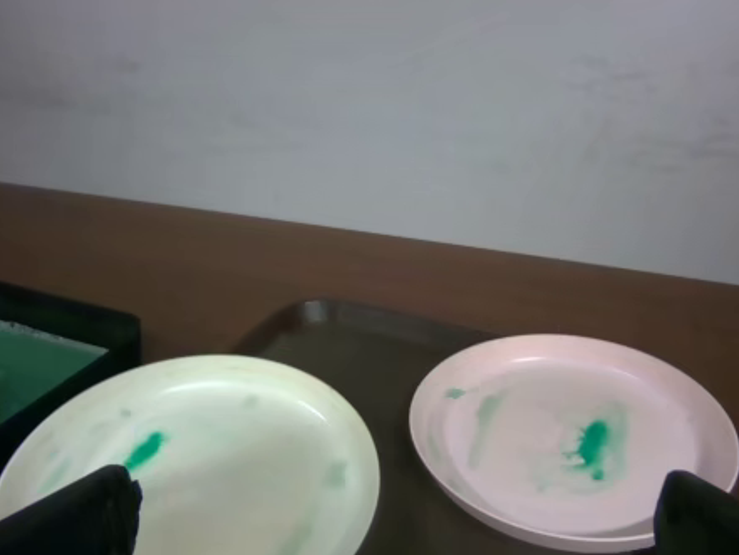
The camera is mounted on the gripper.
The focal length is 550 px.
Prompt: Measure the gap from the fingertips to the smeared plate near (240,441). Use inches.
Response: 10.2

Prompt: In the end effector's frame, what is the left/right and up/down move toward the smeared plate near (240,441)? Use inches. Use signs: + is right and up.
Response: (-3.7, -5.7)

